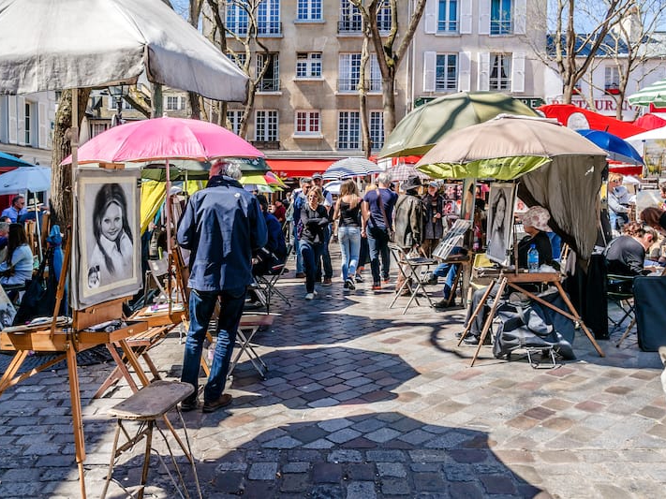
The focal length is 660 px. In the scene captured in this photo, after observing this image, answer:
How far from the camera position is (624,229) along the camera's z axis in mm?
7754

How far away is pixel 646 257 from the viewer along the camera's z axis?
9639 mm

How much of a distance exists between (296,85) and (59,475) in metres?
33.4

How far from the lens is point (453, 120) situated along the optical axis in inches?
326

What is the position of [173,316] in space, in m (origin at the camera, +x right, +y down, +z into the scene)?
(-1.21, 0.51, 5.02)

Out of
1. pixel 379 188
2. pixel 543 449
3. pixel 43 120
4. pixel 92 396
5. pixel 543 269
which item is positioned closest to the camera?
pixel 543 449

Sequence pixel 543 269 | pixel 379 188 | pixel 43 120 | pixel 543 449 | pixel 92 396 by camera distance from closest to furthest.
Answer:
pixel 543 449, pixel 92 396, pixel 543 269, pixel 379 188, pixel 43 120

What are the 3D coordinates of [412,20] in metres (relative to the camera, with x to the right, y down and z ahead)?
(1.67, -4.83, 13.98)

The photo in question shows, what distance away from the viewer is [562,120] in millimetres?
10625

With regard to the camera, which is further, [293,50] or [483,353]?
[293,50]

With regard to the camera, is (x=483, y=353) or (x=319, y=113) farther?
(x=319, y=113)

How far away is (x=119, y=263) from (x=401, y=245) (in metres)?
6.38

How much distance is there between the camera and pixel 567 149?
5.83m

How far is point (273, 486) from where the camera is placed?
3.72 meters

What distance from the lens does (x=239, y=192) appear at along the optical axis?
4.96m

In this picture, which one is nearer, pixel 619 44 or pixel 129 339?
pixel 129 339

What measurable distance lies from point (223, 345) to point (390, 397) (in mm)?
1391

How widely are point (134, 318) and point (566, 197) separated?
4514mm

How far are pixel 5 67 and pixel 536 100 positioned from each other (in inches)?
1355

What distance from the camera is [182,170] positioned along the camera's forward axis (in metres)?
9.76

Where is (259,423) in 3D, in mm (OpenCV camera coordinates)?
(-524, 1233, 4676)

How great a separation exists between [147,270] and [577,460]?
20.3ft

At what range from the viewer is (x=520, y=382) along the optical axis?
563 cm
